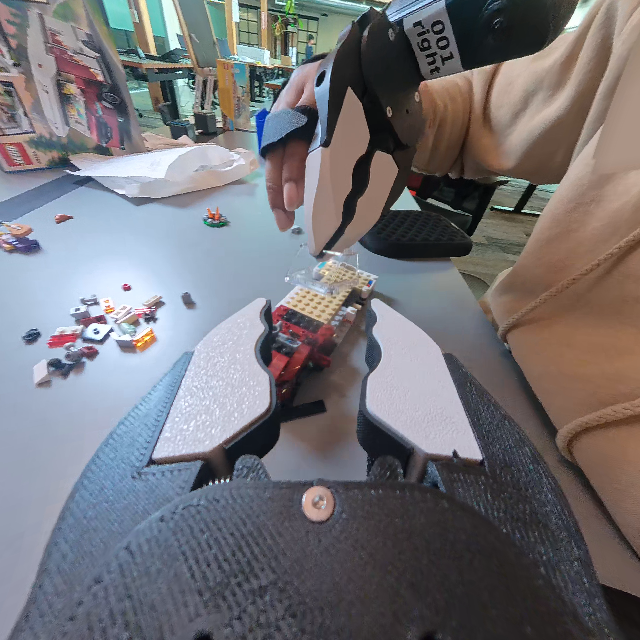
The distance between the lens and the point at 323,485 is 0.053m.
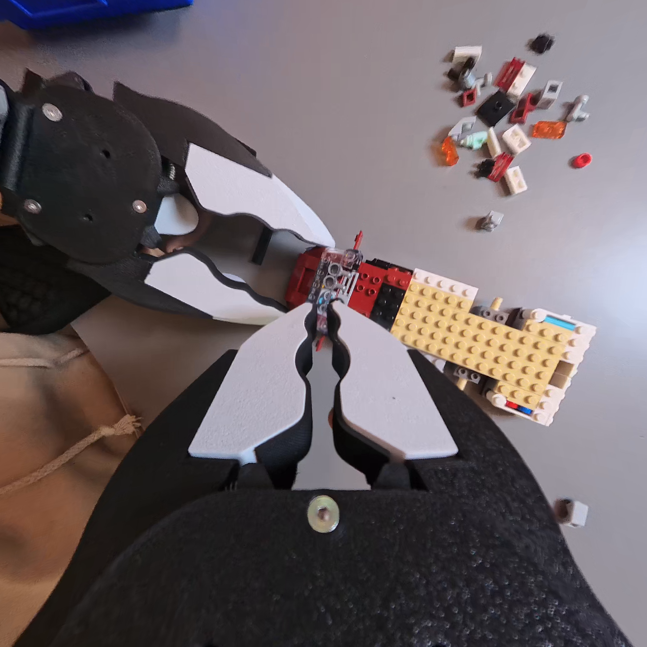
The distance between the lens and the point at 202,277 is 0.156m.
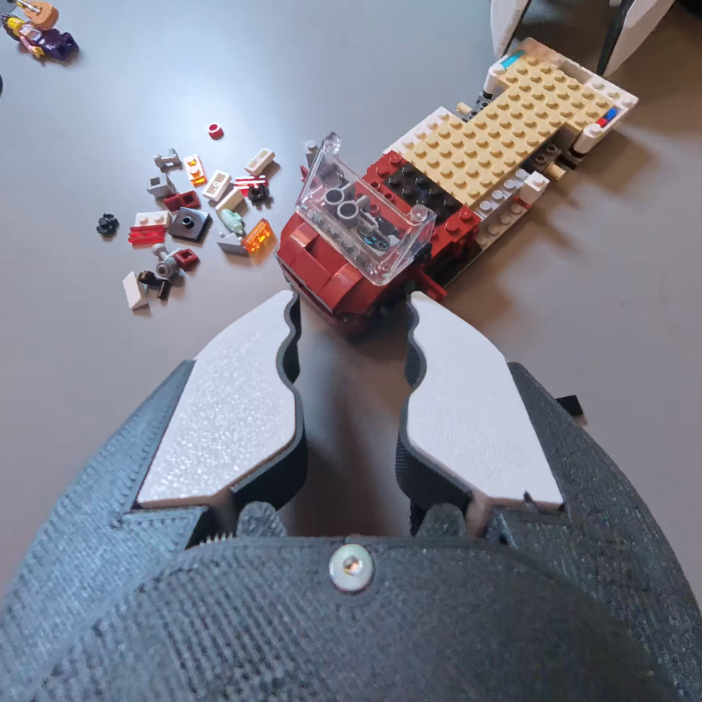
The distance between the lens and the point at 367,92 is 0.196m.
